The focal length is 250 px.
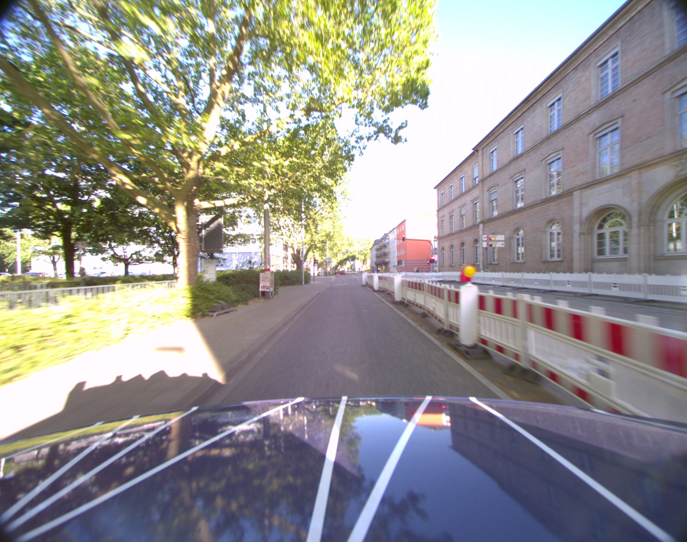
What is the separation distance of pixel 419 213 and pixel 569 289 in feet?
151

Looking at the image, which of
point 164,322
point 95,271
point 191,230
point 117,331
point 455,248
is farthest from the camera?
point 95,271

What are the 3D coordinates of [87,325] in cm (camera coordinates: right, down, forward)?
(-445, 95, 435)

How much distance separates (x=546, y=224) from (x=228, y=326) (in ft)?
66.1

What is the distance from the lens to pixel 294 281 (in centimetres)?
2332

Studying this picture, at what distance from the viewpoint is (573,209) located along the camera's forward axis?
1474 centimetres

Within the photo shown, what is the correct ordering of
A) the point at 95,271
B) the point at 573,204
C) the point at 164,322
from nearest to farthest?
the point at 164,322
the point at 573,204
the point at 95,271

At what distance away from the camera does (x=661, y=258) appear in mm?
10914

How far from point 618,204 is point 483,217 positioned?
12062 mm

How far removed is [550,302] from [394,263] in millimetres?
56570

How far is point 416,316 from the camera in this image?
822 cm

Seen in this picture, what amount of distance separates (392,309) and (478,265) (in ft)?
66.6

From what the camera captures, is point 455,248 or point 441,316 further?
point 455,248

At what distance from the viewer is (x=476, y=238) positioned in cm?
2641

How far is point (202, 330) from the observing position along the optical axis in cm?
633

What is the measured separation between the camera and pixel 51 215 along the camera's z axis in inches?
485

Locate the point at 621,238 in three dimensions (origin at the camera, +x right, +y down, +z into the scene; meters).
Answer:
(14.12, -1.65, 12.59)

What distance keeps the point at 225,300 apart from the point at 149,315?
9.92 ft

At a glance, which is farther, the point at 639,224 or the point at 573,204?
the point at 573,204

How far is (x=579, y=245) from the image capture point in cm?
1426

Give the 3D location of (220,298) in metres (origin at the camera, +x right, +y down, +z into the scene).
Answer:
(-4.08, 0.92, 8.28)

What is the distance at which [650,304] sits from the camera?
9223 millimetres

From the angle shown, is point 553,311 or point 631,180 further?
point 631,180
